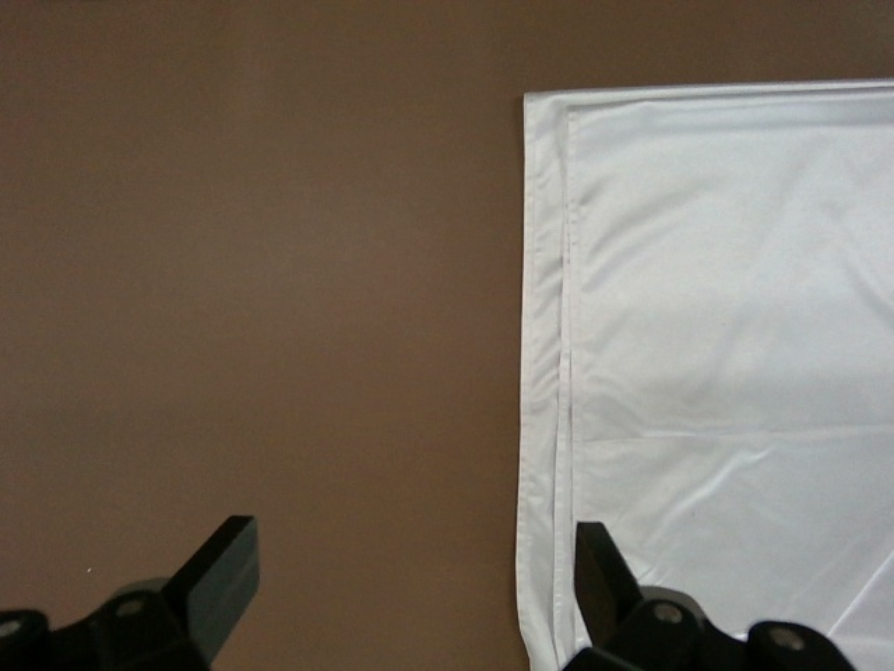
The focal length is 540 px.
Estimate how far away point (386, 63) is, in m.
0.569
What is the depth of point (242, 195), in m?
0.594
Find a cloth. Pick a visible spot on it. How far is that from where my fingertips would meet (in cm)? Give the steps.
Where the fingertips would meet: at (417, 546), depth ~ 16.4 cm
Cloth: at (708, 311), depth ~ 57.4 cm
Forward = object depth - fingertip depth = 57.4 - 16.4 = 41.0 cm
Right of the fingertips ~ 28.5 cm
Down from the fingertips ~ -9.5 cm
Distance = sqrt(forward**2 + right**2 + down**2) = sqrt(41.0**2 + 28.5**2 + (-9.5)**2) = 50.8 cm
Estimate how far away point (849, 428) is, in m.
0.578
